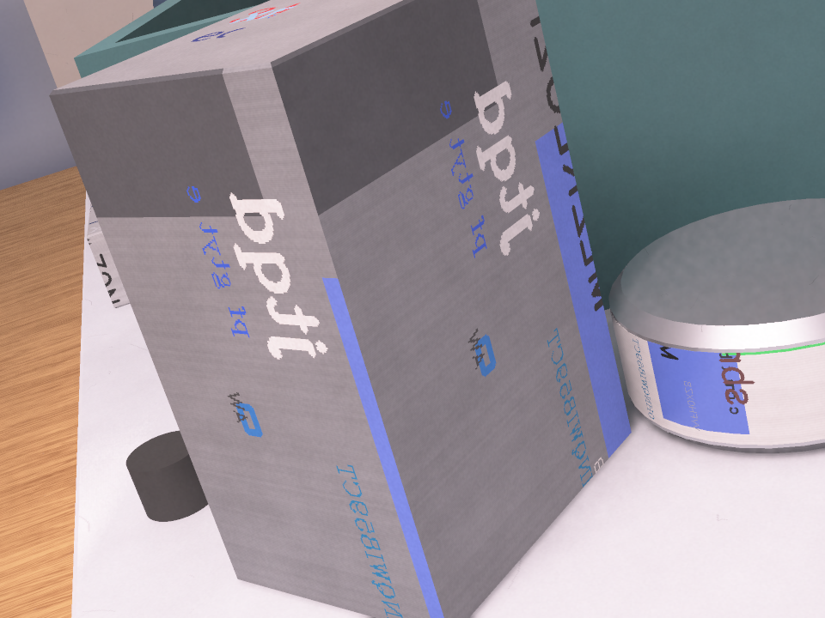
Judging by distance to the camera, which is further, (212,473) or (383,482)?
(212,473)

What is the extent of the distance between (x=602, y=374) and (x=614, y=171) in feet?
0.301

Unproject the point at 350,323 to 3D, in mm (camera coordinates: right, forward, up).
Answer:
(-12, 224, -3)

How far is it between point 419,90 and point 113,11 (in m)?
0.760

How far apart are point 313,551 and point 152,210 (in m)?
0.085

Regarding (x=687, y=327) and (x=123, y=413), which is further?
(x=123, y=413)

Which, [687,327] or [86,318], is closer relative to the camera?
[687,327]

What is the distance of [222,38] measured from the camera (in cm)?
25.2

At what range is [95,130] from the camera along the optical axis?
244 mm

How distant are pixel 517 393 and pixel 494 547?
35 millimetres

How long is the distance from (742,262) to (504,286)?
7.8 cm

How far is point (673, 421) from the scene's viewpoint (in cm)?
29.4

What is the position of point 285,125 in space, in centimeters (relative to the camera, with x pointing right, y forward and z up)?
(-2.3, 21.0, 3.3)

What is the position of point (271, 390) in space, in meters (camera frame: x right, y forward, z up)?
(-0.030, 0.249, -0.017)

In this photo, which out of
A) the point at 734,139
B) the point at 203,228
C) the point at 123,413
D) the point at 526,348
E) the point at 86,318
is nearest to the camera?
the point at 203,228

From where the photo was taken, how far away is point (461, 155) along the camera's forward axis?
0.812 ft

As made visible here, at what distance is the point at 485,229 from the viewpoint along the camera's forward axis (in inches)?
10.06

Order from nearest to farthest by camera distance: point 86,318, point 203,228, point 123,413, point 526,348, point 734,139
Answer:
point 203,228
point 526,348
point 734,139
point 123,413
point 86,318

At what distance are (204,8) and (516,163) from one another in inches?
9.86

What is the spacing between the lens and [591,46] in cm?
35.0

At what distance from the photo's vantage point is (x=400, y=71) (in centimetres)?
23.1

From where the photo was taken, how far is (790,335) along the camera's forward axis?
0.268 m

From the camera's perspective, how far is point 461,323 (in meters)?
0.250
